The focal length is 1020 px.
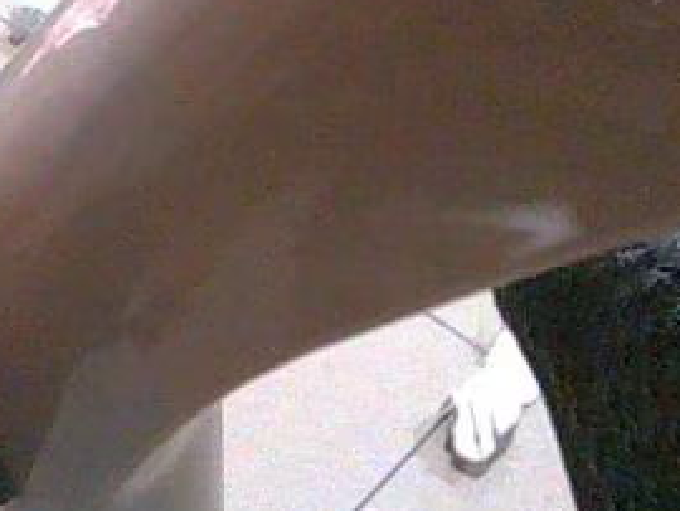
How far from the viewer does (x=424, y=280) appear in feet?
0.21

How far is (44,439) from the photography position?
0.07 metres

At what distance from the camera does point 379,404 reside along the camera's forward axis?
2.813 feet

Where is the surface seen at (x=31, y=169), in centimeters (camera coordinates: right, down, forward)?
(-1.9, -0.5, 6.1)

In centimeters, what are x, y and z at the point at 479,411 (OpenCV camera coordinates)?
(10.7, 12.0, 85.4)

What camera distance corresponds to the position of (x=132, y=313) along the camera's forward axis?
6.1cm

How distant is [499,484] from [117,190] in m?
0.80

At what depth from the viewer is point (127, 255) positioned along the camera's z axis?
0.06 m

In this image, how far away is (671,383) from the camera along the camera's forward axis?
0.07 meters

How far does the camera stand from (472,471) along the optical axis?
0.83 metres

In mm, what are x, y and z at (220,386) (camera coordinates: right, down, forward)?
(-8, 8, 68)

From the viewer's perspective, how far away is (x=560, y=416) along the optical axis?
3.55 inches

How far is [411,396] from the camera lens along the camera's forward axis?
862 millimetres

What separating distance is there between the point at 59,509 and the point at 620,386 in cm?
4.1
